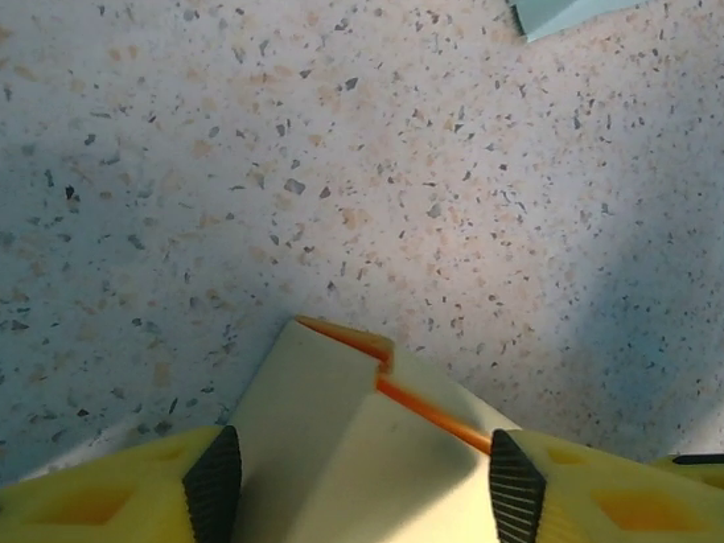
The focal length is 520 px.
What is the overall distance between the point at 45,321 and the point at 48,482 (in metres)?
0.04

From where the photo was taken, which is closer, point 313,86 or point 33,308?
point 33,308

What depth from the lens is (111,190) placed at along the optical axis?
0.10 meters

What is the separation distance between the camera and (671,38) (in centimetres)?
18.2

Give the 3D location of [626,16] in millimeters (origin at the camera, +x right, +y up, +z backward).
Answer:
(88, 84, -168)

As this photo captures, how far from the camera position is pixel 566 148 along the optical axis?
0.525 ft

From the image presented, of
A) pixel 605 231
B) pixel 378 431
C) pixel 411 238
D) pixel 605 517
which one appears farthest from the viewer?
pixel 605 231

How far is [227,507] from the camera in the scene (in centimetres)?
8.7

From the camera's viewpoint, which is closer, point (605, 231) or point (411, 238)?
point (411, 238)

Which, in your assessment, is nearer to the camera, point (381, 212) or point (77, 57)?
point (77, 57)

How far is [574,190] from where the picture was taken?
0.16 metres

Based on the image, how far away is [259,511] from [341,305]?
0.05 metres

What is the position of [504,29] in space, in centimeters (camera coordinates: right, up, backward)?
(4.0, 6.7, -14.2)

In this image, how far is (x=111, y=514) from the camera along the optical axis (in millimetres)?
71

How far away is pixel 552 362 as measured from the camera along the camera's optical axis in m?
0.17

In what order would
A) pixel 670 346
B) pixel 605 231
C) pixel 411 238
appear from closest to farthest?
pixel 411 238
pixel 605 231
pixel 670 346

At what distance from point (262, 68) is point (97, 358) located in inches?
2.69

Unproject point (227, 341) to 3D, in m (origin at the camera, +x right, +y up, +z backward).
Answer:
(-0.029, -0.015, -0.112)

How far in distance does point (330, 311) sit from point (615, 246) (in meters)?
0.11

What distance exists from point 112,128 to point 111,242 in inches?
0.85

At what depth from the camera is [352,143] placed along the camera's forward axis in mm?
122

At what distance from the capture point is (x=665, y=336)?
0.656 ft

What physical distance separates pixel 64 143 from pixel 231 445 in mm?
62
